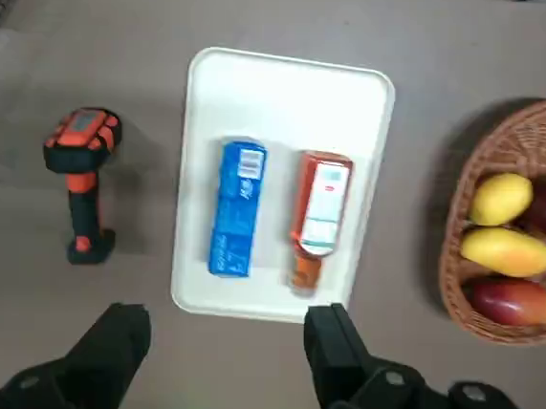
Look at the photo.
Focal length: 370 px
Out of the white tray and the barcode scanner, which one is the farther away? the white tray
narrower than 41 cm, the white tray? yes
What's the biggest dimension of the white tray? 38.0 cm
